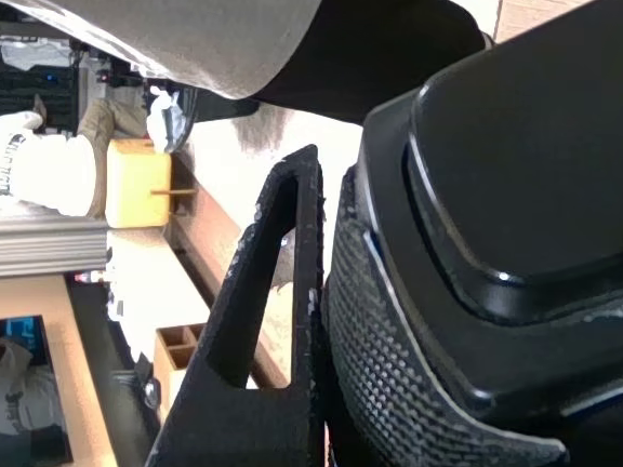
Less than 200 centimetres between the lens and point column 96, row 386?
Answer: Nope
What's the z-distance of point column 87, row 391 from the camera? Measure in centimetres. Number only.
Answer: 310.8
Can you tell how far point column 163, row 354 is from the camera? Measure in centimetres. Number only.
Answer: 327.1
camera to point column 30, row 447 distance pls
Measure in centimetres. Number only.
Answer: 282.3
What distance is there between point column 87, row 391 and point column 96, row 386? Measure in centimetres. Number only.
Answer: 6.2
